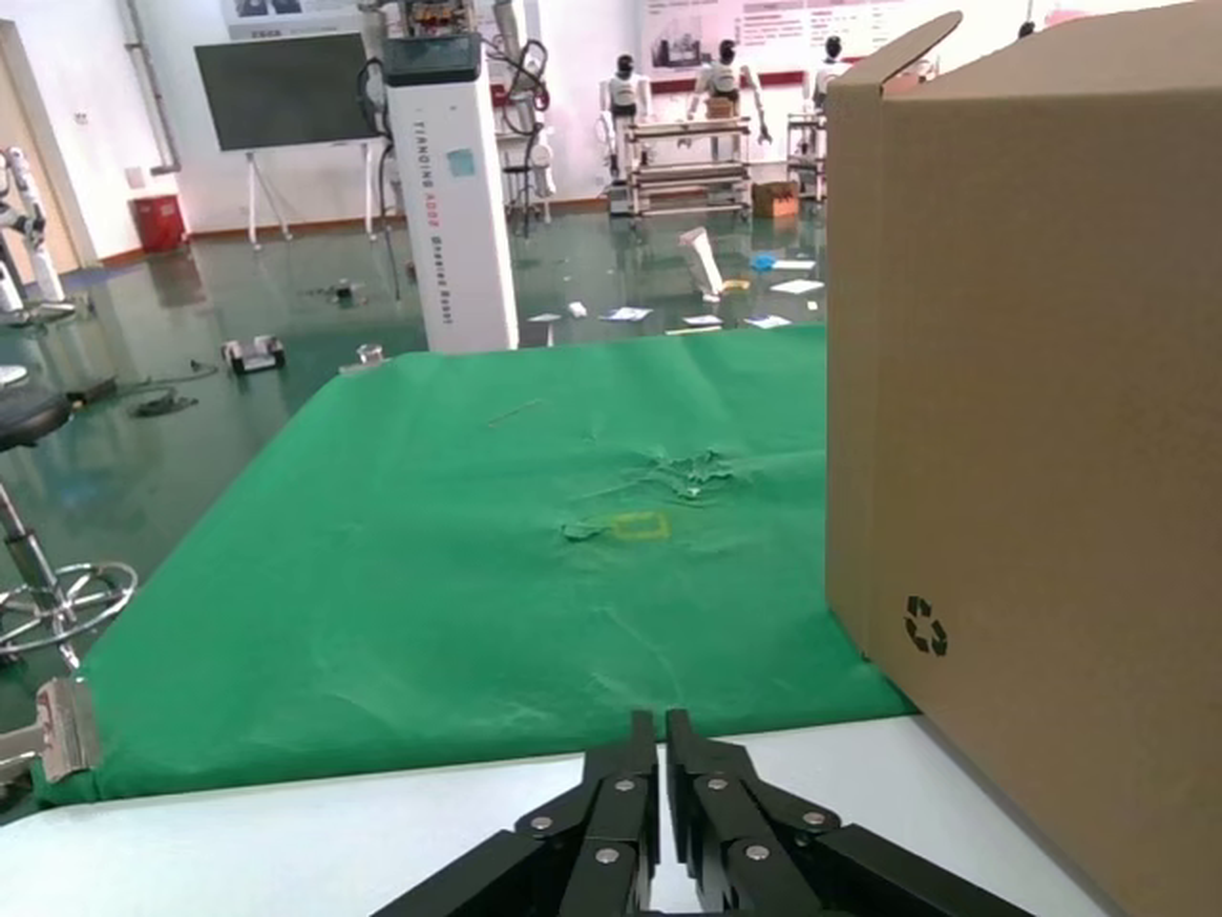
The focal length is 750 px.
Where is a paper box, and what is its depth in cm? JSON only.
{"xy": [1024, 237], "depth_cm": 20.9}
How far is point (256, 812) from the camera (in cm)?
29.8
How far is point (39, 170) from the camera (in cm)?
508.1
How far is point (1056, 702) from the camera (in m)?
0.23
